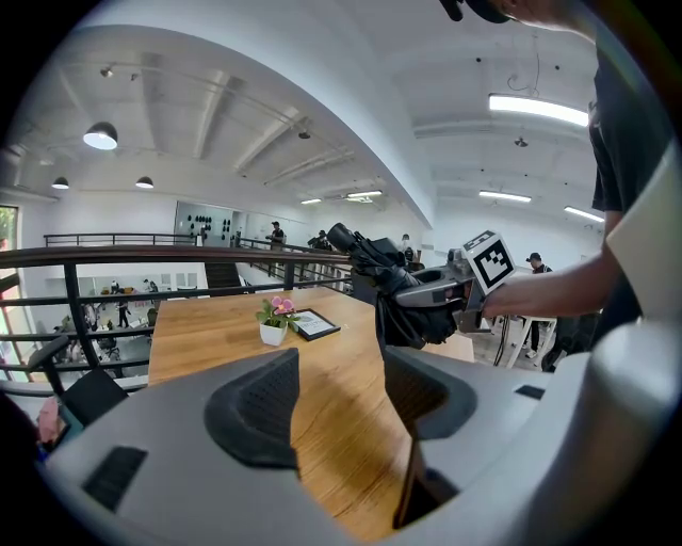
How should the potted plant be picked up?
Grip the white pot gently by its sides and keep it upright, without squeezing the flowers or leaves.
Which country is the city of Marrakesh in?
Morocco
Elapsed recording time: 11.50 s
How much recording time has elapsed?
The elapsed recording time is 11.50 s.
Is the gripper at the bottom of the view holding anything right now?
No, its jaws are open and there is nothing between them.
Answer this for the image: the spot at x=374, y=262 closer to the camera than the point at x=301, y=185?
yes
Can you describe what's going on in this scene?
A gripper is over a wooden table on an upper level with a dark railing, inside a bright white room. A small potted plant with pink flowers and a dark-framed item sit on the table, and a person's arm with another gripper device reaches in from the right. Other people can be seen in the background, some of them on the floor below.
